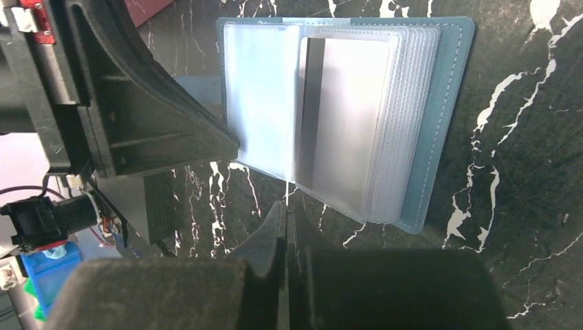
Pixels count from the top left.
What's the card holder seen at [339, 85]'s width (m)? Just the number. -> 0.105
